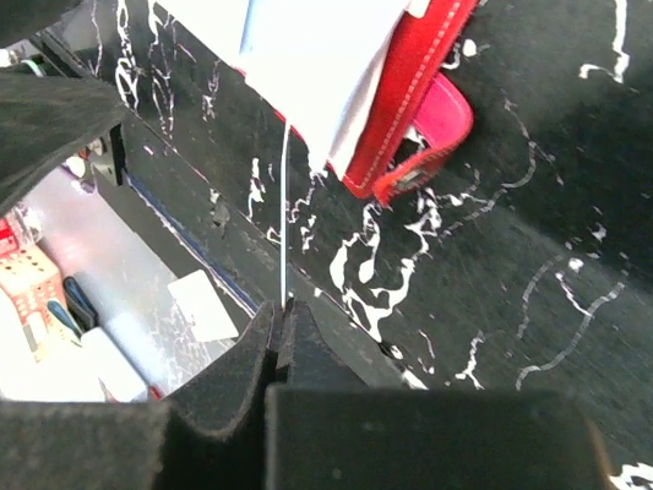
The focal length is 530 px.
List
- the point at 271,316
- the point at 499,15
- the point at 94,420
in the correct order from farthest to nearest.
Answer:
the point at 499,15 → the point at 271,316 → the point at 94,420

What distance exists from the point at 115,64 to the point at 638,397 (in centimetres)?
33.6

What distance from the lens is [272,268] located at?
0.306 metres

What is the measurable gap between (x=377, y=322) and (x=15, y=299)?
669mm

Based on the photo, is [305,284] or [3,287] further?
[3,287]

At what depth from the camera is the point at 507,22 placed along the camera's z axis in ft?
0.489

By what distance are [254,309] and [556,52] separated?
0.805 feet

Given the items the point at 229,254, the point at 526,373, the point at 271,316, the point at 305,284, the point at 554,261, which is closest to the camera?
the point at 271,316

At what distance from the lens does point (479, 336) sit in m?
0.208

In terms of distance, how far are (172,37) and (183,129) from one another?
5.3 centimetres

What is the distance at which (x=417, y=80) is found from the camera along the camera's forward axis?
0.561ft

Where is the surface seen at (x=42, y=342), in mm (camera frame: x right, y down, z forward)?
(-443, 152, 809)

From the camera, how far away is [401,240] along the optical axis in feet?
0.712

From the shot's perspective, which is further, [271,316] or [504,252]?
[504,252]

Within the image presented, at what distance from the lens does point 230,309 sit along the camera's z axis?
367mm

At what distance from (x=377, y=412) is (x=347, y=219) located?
0.205 meters

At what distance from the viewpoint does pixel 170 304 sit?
46.6cm

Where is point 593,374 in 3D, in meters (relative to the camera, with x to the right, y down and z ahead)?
(0.088, 0.043, 0.177)

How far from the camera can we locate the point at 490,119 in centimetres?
16.5

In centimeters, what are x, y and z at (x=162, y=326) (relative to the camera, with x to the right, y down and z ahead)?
(-16.0, 7.9, 51.1)

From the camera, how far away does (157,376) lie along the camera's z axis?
2.033ft

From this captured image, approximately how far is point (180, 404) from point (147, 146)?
0.319 m

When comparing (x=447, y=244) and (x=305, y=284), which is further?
(x=305, y=284)
